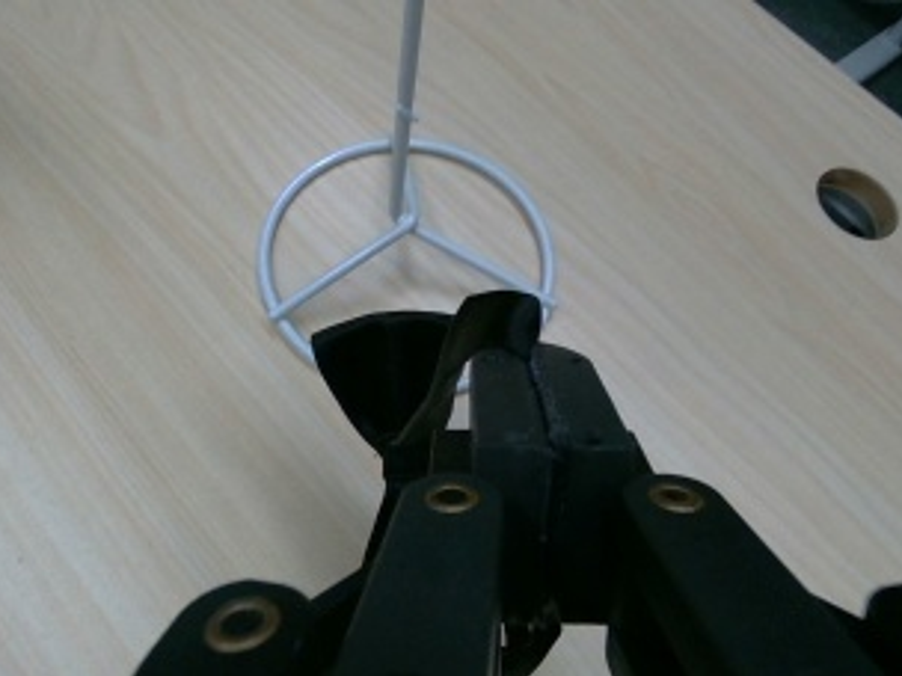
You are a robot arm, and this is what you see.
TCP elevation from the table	15.7 centimetres
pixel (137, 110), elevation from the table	0.0 centimetres
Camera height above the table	26.0 centimetres
